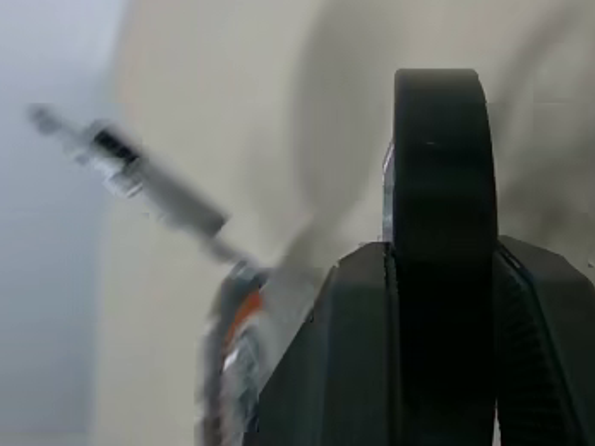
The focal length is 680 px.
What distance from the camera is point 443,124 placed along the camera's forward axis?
9.2 centimetres

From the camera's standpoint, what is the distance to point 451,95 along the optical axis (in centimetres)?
9.7

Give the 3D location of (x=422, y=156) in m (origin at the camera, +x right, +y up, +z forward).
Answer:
(0.017, 0.009, 0.088)

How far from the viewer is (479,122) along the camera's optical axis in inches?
3.63

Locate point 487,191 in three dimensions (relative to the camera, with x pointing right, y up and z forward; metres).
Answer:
(0.025, 0.004, 0.086)

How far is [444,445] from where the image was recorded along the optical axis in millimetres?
87

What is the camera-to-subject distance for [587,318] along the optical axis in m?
0.070

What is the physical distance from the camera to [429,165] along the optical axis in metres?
0.088

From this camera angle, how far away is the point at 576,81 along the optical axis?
14.5 centimetres

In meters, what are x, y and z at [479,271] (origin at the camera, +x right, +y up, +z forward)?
(0.023, -0.006, 0.084)

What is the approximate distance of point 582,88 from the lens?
14.3 cm

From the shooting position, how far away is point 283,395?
6.8cm
